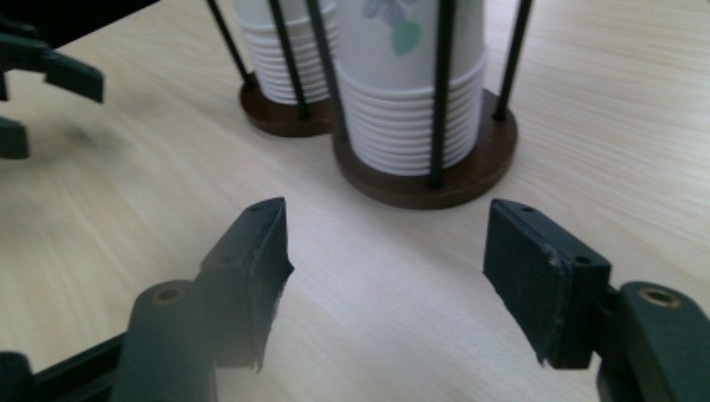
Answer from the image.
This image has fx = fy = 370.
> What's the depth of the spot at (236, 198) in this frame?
approximately 21.8 centimetres
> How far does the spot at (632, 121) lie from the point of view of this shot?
approximately 20.8 centimetres
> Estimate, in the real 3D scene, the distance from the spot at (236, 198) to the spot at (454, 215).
approximately 12.6 centimetres
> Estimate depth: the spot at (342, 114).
approximately 20.2 centimetres
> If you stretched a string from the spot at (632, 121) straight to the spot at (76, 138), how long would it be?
approximately 39.2 centimetres
